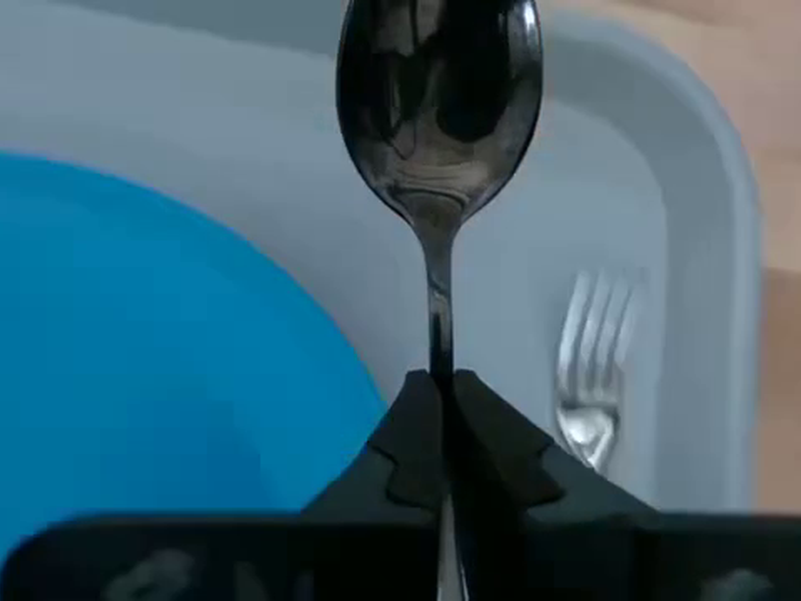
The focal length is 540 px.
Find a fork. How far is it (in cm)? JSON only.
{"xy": [603, 306], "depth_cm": 20.7}
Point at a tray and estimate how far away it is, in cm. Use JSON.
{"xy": [169, 92], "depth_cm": 18.6}
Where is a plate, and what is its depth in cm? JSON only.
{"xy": [110, 369], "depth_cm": 16.1}
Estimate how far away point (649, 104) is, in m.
0.195
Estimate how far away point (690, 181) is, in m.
0.197
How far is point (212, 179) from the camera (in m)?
0.187
